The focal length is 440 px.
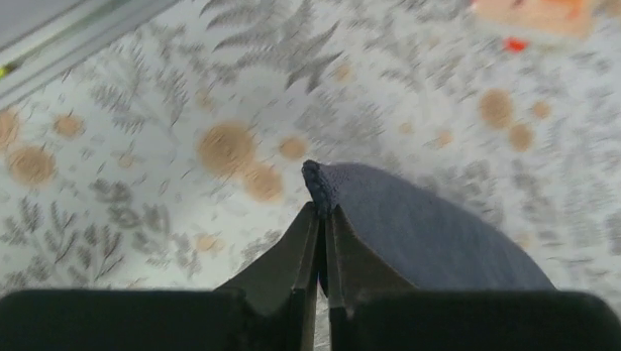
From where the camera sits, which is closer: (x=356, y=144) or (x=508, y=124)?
(x=356, y=144)

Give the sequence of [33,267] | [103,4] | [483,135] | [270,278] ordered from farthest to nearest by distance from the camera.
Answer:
[483,135] > [103,4] > [33,267] > [270,278]

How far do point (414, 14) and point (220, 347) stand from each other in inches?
16.31

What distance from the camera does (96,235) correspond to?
13.30 inches

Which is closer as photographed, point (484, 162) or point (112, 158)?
point (112, 158)

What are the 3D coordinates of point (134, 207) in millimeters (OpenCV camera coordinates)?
(-136, 24, 344)

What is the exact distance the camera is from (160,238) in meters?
0.349

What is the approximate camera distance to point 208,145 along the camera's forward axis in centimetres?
35.6

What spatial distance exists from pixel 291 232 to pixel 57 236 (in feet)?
0.936

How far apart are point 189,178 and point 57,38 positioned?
0.524ft

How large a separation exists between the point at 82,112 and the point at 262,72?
14.1cm

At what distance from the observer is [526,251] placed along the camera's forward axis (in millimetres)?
436

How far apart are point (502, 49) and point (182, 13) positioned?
0.306 metres

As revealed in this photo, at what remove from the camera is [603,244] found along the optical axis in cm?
46.0

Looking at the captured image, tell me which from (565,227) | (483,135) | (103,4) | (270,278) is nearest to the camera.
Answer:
(270,278)

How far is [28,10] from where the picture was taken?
34.4 cm

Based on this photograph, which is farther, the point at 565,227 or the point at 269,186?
the point at 565,227

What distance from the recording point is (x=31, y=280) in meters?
0.329

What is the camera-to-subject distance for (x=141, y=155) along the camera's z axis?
34.4 centimetres

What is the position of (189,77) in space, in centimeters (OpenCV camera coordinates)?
(-9.7, -7.9, 35.1)

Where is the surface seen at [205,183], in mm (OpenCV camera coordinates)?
(-85, 6, 356)

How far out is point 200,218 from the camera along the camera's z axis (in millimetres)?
356
